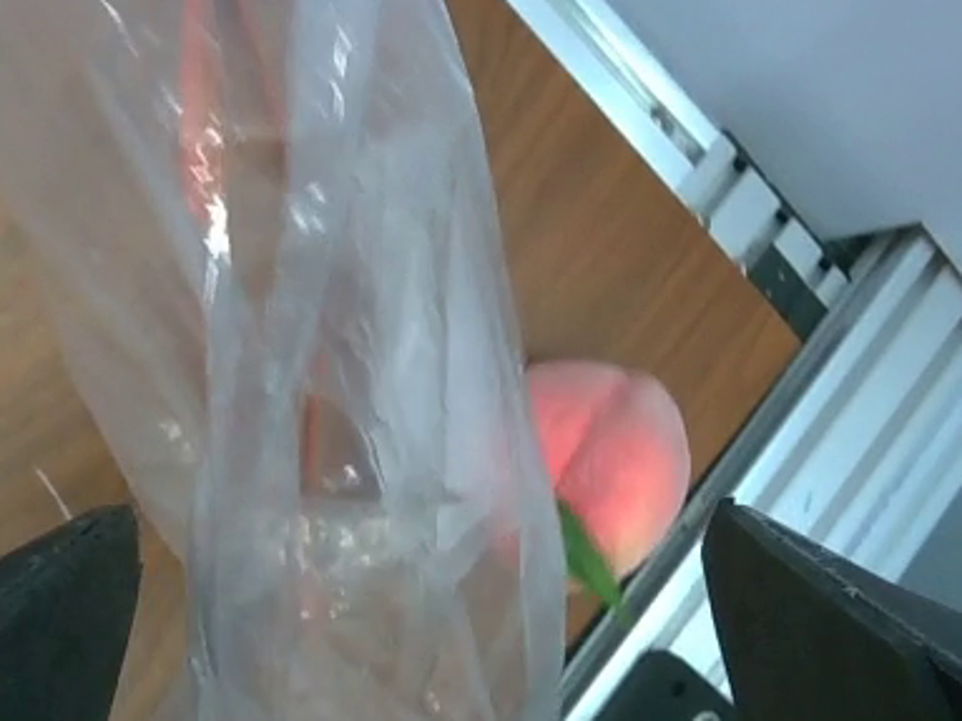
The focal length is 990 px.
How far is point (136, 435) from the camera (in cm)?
31.3
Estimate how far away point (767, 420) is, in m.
0.396
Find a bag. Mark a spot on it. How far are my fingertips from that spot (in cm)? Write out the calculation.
Where the fingertips would meet: at (420, 529), depth: about 14.9 cm
Bag: at (199, 69), depth: about 30.8 cm
Forward = object depth - fingertip depth = 30.8 - 14.9 = 15.9 cm
Right of the fingertips: about -7.0 cm
Down from the fingertips: about -12.5 cm
Total distance = sqrt(forward^2 + right^2 + down^2) = sqrt(15.9^2 + (-7.0)^2 + (-12.5)^2) = 21.4 cm
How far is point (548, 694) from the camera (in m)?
0.359
